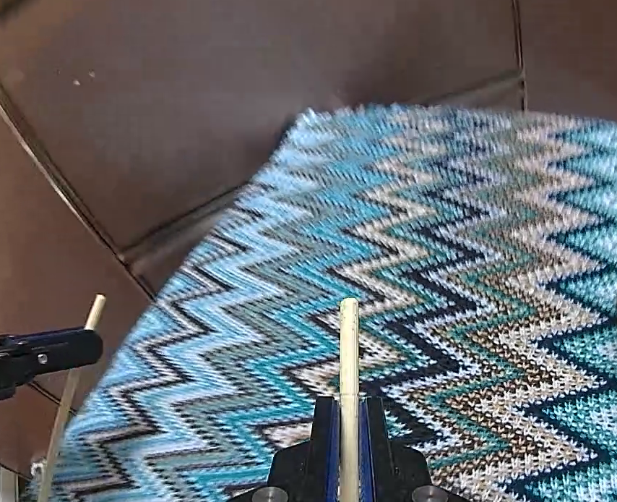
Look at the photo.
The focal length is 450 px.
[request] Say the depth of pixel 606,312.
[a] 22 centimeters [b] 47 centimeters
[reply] a
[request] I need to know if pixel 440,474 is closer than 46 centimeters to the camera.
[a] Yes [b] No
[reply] a
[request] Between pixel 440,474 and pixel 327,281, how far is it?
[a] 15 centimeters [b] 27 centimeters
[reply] a
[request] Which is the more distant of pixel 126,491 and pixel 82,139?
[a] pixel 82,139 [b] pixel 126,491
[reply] a
